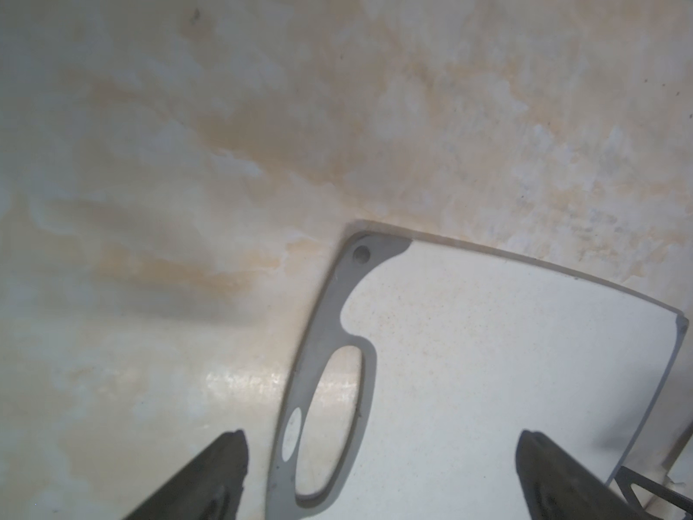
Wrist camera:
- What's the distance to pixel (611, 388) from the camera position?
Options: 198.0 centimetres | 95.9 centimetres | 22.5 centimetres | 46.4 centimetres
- 22.5 centimetres
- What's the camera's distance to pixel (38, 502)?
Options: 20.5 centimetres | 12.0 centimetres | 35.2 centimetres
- 12.0 centimetres
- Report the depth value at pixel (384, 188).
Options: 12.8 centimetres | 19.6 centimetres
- 12.8 centimetres
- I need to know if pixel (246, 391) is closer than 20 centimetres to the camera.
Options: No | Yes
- Yes
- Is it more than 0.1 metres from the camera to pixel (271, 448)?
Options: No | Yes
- Yes
